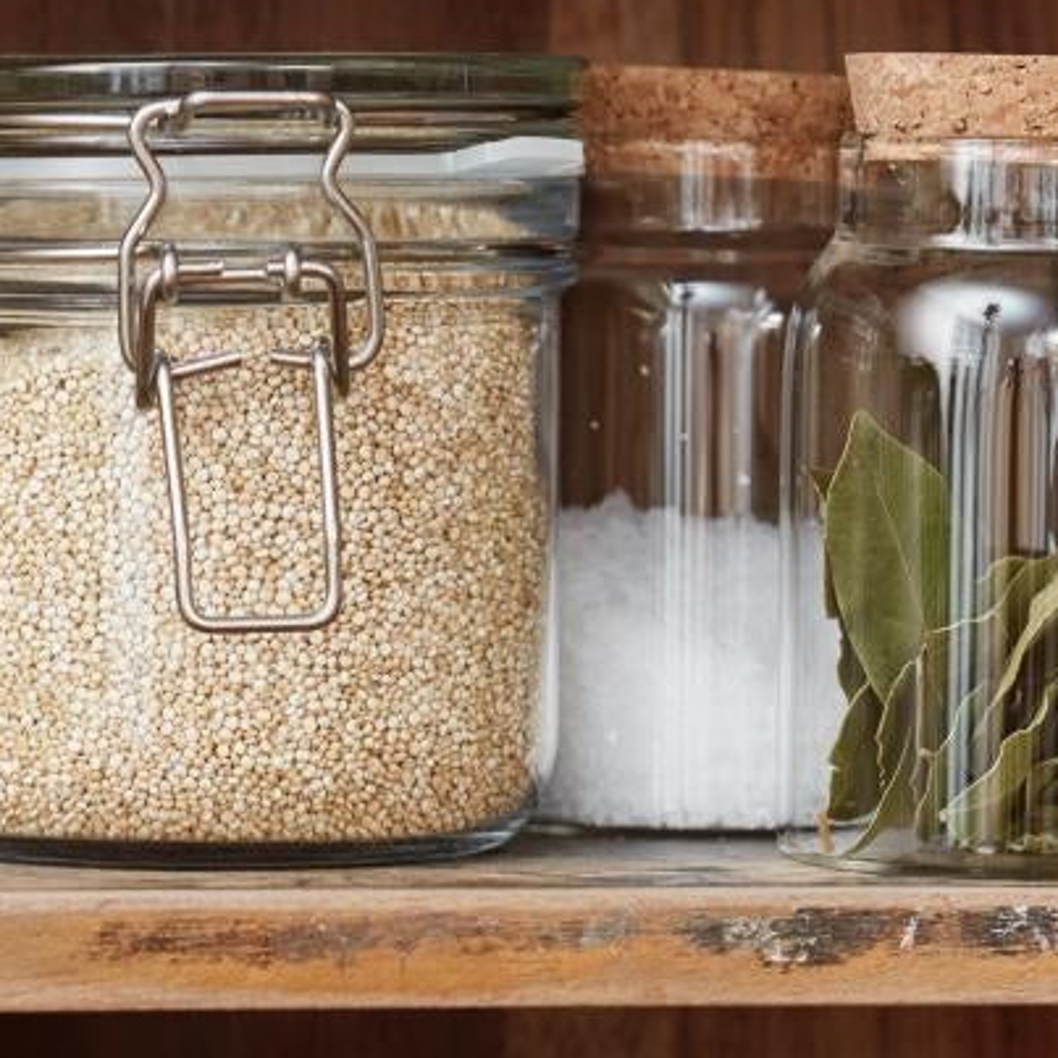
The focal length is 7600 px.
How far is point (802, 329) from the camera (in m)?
1.148
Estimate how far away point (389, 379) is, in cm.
107.9
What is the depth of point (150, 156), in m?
1.067
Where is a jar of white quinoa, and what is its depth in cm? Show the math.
Location: (203, 444)
Edge pixels: (182, 849), (232, 61)
Size in pixels = sqrt((232 - 182)^2 + (849 - 61)^2) = 790 px
True size ≈ 11.2 cm
Distance = focal length * true size / size in pixels = 7600 * 11.2 / 790 = 107.7 cm
